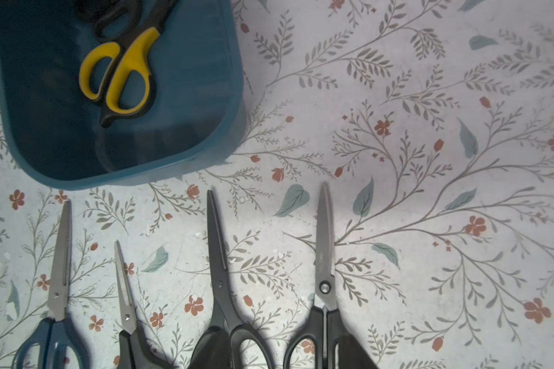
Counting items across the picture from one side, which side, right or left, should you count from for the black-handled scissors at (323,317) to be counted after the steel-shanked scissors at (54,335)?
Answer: left
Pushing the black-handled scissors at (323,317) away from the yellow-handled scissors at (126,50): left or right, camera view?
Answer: right
